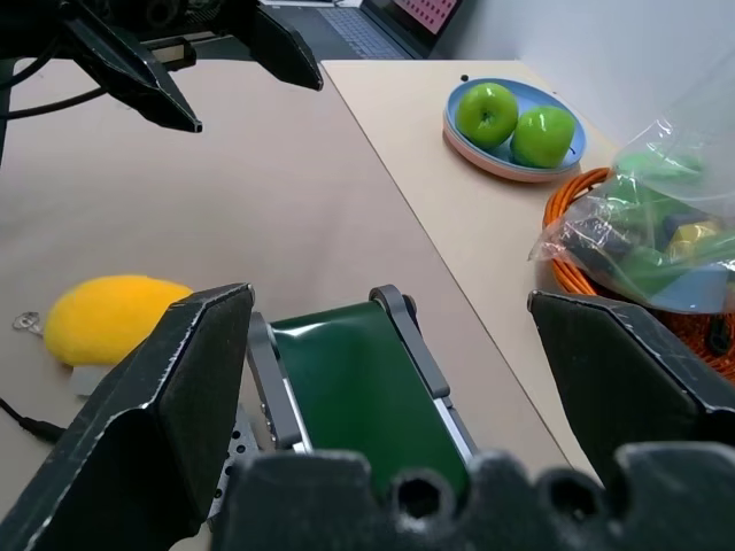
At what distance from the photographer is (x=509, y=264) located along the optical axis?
469mm

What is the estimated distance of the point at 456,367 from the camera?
1.235 feet

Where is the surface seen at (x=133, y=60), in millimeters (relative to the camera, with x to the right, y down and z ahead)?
(-87, -82, 172)

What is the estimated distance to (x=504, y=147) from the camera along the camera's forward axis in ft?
1.85

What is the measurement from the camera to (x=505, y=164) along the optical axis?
528 millimetres

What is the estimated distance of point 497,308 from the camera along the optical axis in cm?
42.8

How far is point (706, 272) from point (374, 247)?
0.28 m

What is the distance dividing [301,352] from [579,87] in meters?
0.60

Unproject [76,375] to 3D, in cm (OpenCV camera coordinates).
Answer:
(-18.1, 6.5, 28.4)

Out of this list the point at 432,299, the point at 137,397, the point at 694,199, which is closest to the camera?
the point at 137,397

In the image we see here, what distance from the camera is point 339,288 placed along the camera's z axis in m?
0.41

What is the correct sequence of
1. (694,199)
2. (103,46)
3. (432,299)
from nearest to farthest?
(103,46), (694,199), (432,299)

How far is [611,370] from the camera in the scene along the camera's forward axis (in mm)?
74

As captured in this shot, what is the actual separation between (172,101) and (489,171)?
0.44 metres

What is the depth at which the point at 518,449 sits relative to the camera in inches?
13.28

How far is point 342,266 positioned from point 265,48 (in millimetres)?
217

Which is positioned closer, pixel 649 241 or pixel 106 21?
pixel 106 21

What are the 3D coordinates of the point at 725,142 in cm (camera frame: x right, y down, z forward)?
(26.9, -9.7, 33.1)

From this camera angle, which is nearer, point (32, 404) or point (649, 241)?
point (32, 404)

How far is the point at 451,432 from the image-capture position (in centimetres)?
27.8

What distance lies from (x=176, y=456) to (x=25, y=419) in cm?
29.0

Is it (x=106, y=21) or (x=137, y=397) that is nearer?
(x=137, y=397)

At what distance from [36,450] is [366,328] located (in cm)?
21.9
